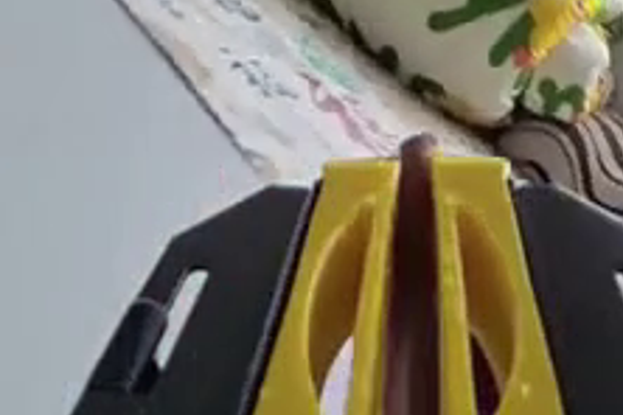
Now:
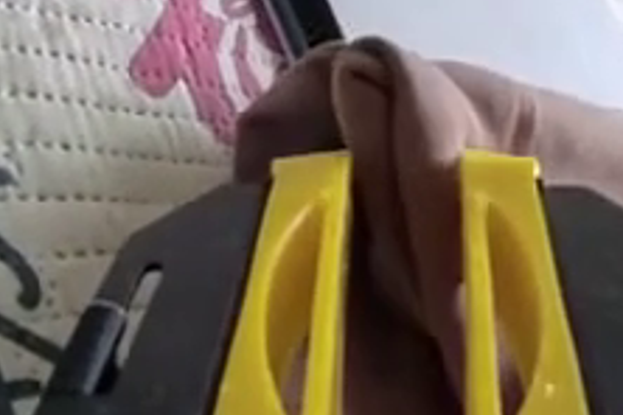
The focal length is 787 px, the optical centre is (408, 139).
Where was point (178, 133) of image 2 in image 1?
out of view
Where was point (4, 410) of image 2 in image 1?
out of view
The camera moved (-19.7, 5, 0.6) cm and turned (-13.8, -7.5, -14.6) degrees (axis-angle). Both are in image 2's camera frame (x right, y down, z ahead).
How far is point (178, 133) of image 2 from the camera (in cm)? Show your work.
Same point in image 1: out of view, so can't triangulate
Estimated depth ≈ 23.7 cm
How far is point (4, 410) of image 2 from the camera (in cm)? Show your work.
Same point in image 1: out of view, so can't triangulate
Estimated depth ≈ 15.2 cm
